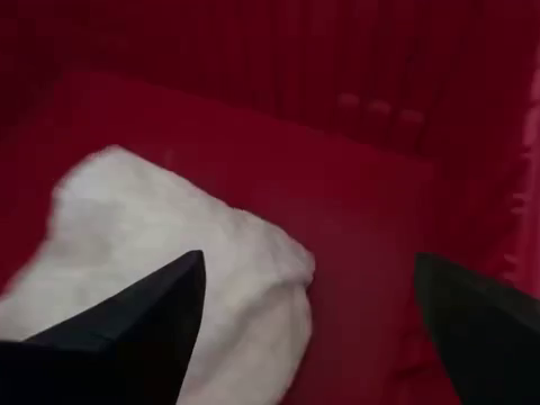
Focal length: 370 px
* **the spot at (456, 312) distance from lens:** 8.4 cm
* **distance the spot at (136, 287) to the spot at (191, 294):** 1.9 cm
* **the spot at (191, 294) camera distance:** 9.6 cm
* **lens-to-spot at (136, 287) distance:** 8.0 cm
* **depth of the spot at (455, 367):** 8.5 cm
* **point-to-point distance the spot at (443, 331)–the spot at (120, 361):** 7.4 cm
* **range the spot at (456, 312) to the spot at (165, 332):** 6.6 cm
